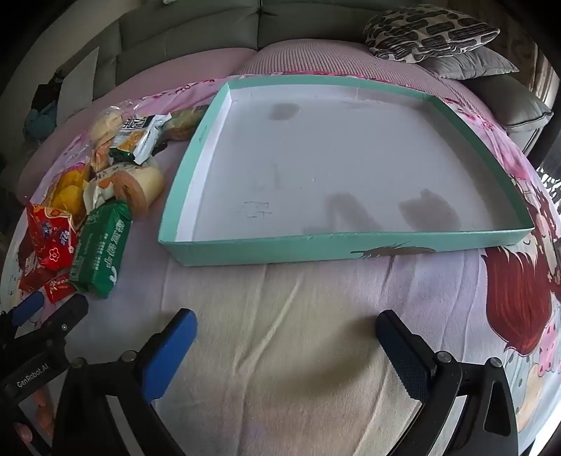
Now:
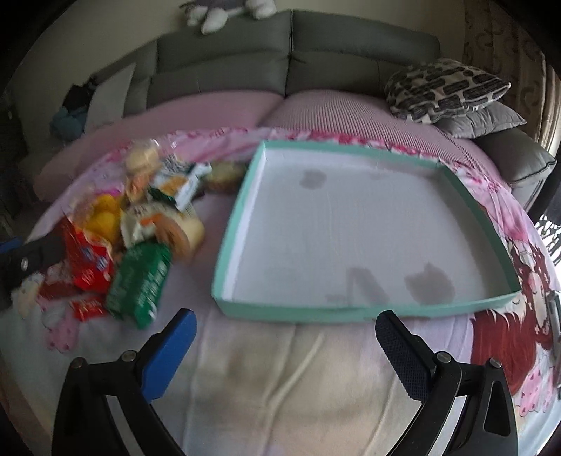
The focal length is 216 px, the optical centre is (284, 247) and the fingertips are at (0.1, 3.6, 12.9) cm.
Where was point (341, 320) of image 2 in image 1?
[324, 256]
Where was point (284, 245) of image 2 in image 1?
[252, 179]
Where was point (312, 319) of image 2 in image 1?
[285, 254]
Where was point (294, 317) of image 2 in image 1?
[263, 253]
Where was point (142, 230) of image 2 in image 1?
[101, 193]
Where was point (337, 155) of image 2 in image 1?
[311, 86]
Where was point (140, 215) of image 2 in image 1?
[100, 179]
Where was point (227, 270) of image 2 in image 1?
[181, 212]
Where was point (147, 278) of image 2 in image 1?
[104, 239]
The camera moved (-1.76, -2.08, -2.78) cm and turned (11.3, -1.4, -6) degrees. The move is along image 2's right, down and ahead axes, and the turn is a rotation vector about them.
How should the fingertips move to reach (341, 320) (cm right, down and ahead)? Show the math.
In image 1: (324, 256)
Lens distortion: too large to triangulate
Estimated depth ~ 13.8 cm
Right of the camera ~ 3.9 cm
Down from the camera ~ 5.0 cm
Offset = (right, down, depth) - fingertips = (3.9, 5.0, 13.8) - (0.1, 3.6, 12.9) = (3.8, 1.4, 0.9) cm
If I closed now, would that point be between the fingertips? maybe
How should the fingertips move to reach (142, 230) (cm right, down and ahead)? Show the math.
In image 1: (101, 193)
Lens distortion: too large to triangulate
Estimated depth ~ 18.3 cm
Right of the camera ~ -14.2 cm
Down from the camera ~ -1.7 cm
Offset = (right, down, depth) - fingertips = (-14.2, -1.7, 18.3) - (0.1, 3.6, 12.9) = (-14.3, -5.3, 5.4) cm
If I closed now, would that point be between the fingertips? no
